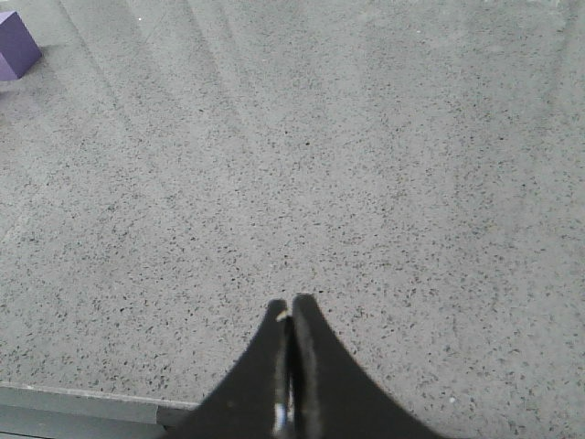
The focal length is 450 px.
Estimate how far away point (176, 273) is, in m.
0.309
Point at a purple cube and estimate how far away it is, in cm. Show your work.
Location: (19, 49)
Opposite edges: (20, 19), (20, 77)
Size in pixels = 77 - 19 = 58 px
Actual size ≈ 7.1 cm
Distance from the camera = focal length × actual size / size in pixels = 450 × 7.1 / 58 = 55.1 cm
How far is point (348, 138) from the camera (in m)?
0.372
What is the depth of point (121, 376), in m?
0.265
